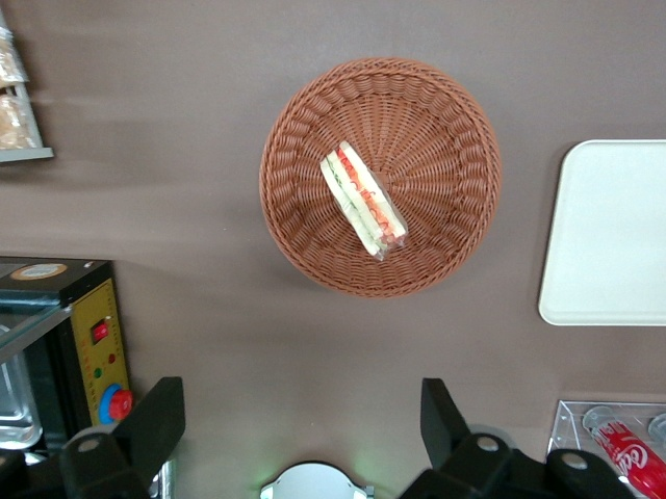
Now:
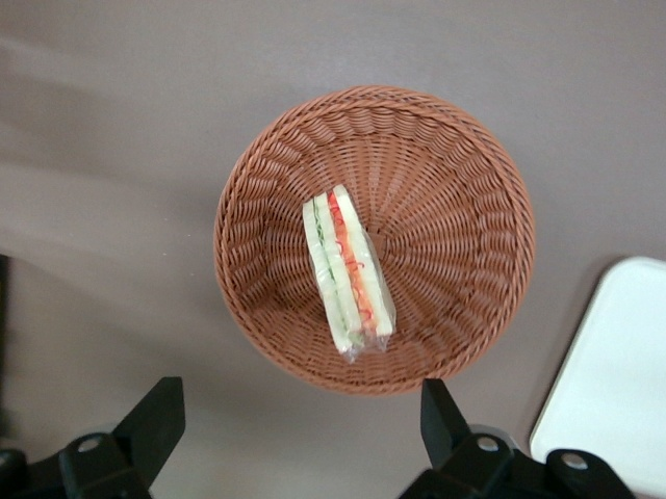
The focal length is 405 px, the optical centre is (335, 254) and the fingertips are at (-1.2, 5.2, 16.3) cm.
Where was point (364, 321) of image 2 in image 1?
[384, 230]
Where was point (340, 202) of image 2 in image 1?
[347, 153]
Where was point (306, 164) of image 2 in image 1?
[314, 133]
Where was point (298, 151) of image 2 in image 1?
[306, 124]
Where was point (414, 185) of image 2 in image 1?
[399, 128]
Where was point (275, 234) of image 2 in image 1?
[304, 192]
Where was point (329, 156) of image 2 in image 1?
[330, 122]
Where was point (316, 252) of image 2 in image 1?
[338, 193]
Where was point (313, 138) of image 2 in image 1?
[316, 112]
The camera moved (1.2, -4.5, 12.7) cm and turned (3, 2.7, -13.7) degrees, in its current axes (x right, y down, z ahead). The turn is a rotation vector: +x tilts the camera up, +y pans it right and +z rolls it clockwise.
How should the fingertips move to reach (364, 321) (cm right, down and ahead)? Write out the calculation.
Match in image 1: (384, 230)
Lens distortion: small
Corrected for the turn = (384, 230) rotated by (-3, -2.7, 13.7) degrees = (367, 261)
Disparity in y = 261 - 321 = -60 px
Pixels from centre = 261 - 254 = 7 px
Depth = (focal length × move down - pixels from centre × move ahead) / disparity = (405 × (-4.5) - 7 × 12.7) / (-60) = (-1822.5 - 88.9) / (-60) = -1911.4 / (-60) = 31.9 cm
Right of the camera = (x - centre x) × depth / focal length = (364 - 335) × 31.9 / 405 = 2.3 cm
Down from the camera = (y - centre y) × depth / focal length = (321 - 254) × 31.9 / 405 = 5.3 cm
Offset = (right, down, depth) - fingertips = (2.3, 5.3, 31.9) - (-1.2, 5.2, 16.3) = (3.5, 0.1, 15.6) cm
Between the fingers? no
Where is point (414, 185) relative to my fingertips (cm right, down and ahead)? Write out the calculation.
Match in image 1: (399, 128)
Lens distortion: small, but the point shifts too little to triangulate reliably
Depth by eye ≈ 38.7 cm
Right of the camera = (x - centre x) × depth / focal length = (414 - 335) × 38.7 / 405 = 7.5 cm
Down from the camera = (y - centre y) × depth / focal length = (185 - 254) × 38.7 / 405 = -6.6 cm
Offset = (right, down, depth) - fingertips = (7.5, -6.6, 38.7) - (-1.2, 5.2, 16.3) = (8.7, -11.8, 22.4) cm
Between the fingers? no
